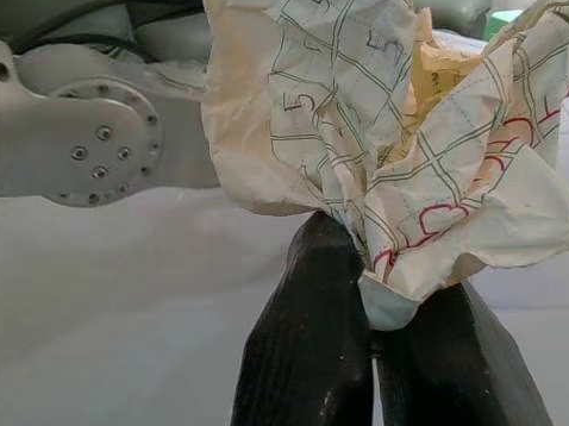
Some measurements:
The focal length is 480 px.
**Question:** How far back from the point at (371, 255) is the point at (354, 45) along the optical axis in metres?
**Answer:** 0.023 m

**Question:** I want to know how far the crumpled paper @ (401, 138) is from the camera. Measure in metres.
**Answer:** 0.086 m

**Question:** Tell me how far into the scene the point at (61, 375) sits, measured from the camera. Measure in metres.
**Answer:** 0.252 m

**Question:** which is nearer, the point at (185, 205) or the point at (168, 405)
**Answer:** the point at (168, 405)

**Question:** camera distance: the point at (360, 2) less than the point at (445, 254)? True or false?
**Answer:** false

**Question:** dist the point at (168, 405) to the crumpled paper @ (401, 138) in metres?
**Answer:** 0.192 m

**Question:** Distance from the point at (185, 205) to the point at (354, 45) in metres?
**Answer:** 0.304 m

